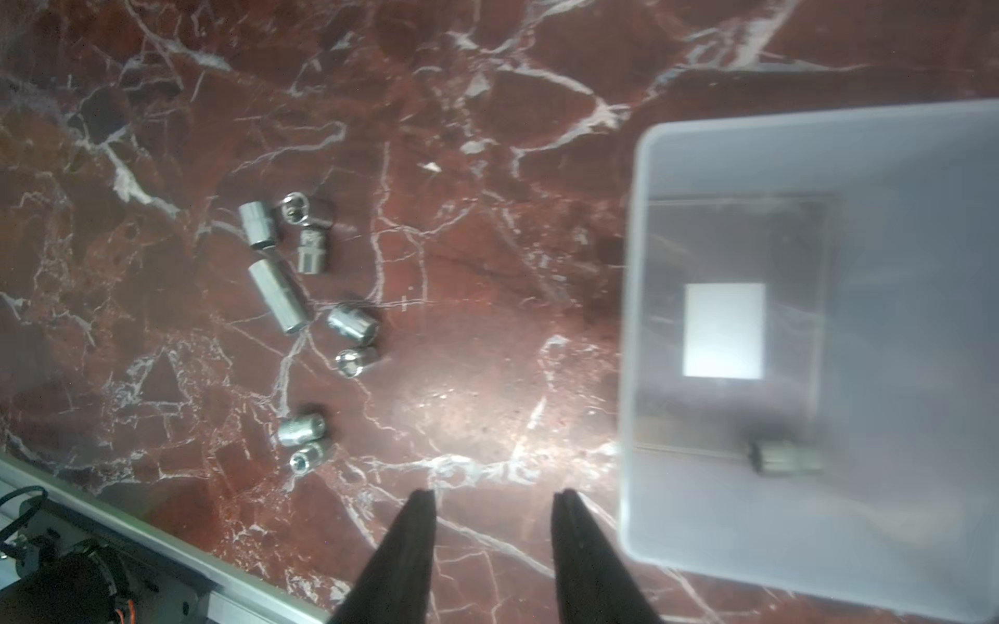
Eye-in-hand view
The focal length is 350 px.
Prompt: If you ran np.flipud on the photo, which side would the shiny steel socket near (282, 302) appear on, right or left?
Response: left

Prompt: Moving the shiny steel socket the least distance sideways to touch a side border, which border, right or left, would it touch?
Response: left

